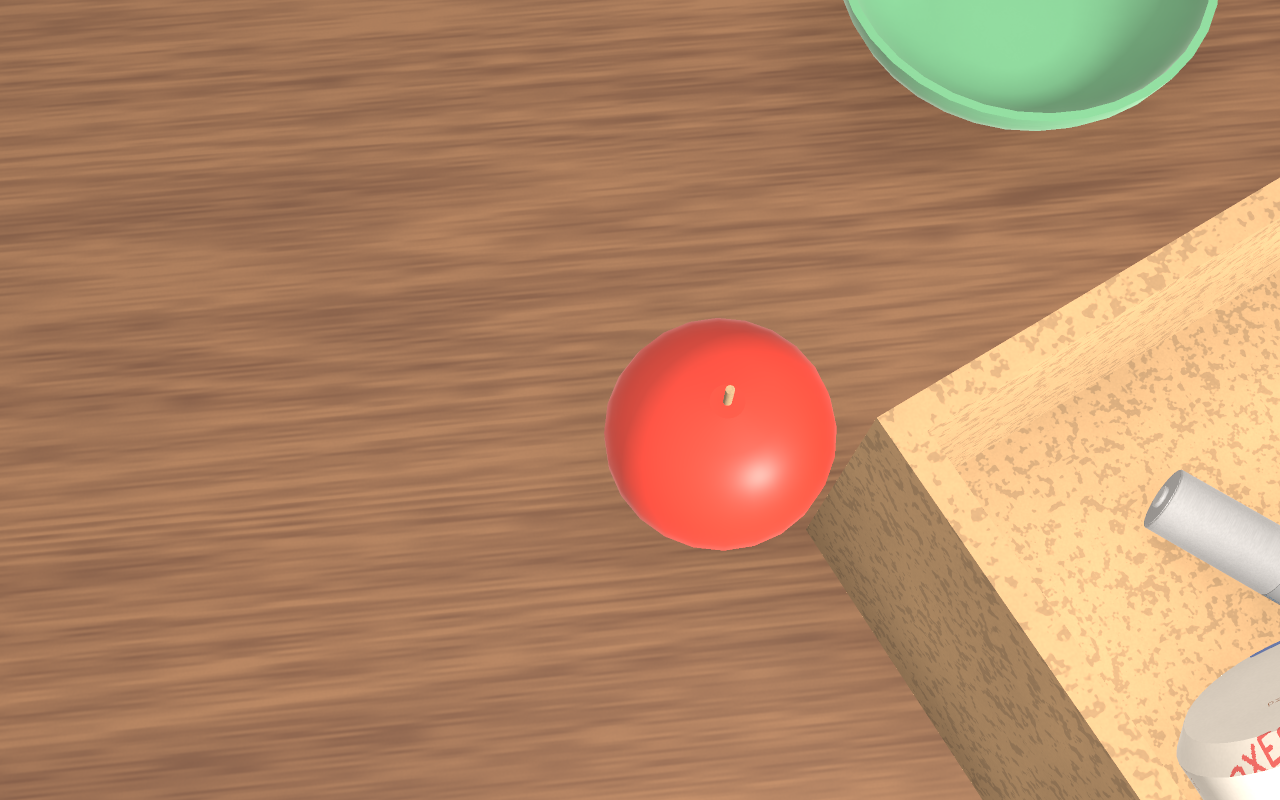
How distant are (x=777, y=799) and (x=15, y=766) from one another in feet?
0.744

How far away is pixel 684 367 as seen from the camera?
1.153ft

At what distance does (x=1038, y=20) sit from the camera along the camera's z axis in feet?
1.488

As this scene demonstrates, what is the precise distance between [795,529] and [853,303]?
0.080 metres

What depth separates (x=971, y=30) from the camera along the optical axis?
0.452m

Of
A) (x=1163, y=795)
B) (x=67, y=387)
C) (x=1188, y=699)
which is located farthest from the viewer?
(x=67, y=387)

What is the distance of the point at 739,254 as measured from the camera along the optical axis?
1.406 ft

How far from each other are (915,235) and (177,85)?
0.265m

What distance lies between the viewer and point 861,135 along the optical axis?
44.3cm

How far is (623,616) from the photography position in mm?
390

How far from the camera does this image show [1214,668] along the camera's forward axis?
38.4cm

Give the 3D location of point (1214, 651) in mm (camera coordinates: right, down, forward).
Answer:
(176, 77, 386)

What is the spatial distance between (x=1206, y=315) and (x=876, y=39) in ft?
0.470

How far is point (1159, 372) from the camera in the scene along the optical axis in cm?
41.4

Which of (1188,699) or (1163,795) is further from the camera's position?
(1188,699)

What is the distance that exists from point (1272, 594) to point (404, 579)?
264mm

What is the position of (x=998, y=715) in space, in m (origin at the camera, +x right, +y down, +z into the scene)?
(0.090, 0.080, 0.318)

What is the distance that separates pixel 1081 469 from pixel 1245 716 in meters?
0.098

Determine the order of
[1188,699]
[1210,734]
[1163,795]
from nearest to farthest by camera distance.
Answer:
[1163,795]
[1210,734]
[1188,699]

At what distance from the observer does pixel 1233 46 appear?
456mm

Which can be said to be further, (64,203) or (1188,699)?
(64,203)

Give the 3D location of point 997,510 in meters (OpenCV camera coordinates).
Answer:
(0.113, 0.035, 0.399)
